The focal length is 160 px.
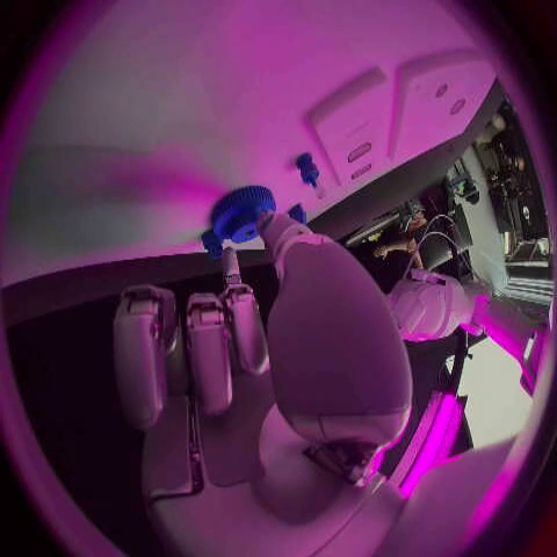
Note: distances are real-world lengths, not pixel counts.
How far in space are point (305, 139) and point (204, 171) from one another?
2.71 inches

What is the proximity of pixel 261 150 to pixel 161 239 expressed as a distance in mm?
109

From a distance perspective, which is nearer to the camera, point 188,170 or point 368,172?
point 188,170

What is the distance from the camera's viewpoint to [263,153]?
0.297 feet

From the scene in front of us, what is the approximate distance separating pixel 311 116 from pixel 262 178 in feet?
0.18

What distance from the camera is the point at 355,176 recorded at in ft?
0.49

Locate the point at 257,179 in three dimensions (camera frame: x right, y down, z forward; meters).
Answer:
(-0.014, -0.062, 0.112)

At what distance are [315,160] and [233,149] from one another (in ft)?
0.23

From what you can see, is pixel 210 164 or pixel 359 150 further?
pixel 359 150

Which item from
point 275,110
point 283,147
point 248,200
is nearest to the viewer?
point 275,110

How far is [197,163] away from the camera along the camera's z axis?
7.4cm

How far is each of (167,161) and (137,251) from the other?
95 mm

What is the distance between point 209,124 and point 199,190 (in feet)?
0.15

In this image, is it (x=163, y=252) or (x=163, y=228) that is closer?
(x=163, y=228)

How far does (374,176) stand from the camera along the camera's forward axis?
0.17 m

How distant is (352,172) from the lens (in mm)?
138

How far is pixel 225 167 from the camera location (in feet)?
0.29

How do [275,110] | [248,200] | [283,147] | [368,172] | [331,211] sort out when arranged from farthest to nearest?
[331,211]
[368,172]
[248,200]
[283,147]
[275,110]

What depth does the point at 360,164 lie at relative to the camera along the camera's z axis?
0.419ft

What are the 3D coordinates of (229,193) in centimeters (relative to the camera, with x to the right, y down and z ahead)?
(-3.6, -5.4, 11.3)

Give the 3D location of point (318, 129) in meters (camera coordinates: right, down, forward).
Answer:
(0.027, -0.073, 0.077)

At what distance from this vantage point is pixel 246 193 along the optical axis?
0.12 m

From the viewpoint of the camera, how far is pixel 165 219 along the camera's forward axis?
102 millimetres
